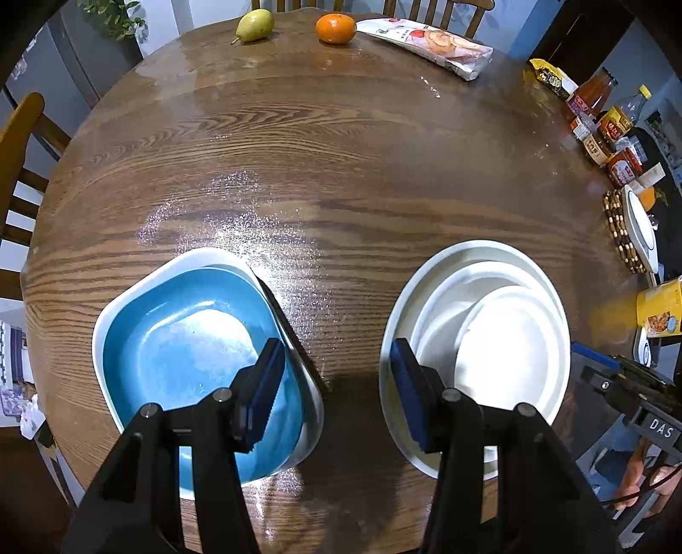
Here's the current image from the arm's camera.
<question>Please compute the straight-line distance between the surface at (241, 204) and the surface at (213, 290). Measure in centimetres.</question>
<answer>Close to 7.7 centimeters.</answer>
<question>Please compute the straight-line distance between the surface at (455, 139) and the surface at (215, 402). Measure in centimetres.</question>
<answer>Close to 30.2 centimeters.</answer>
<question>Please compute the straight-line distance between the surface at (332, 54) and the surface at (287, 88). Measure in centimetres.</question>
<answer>Close to 11.5 centimeters.</answer>
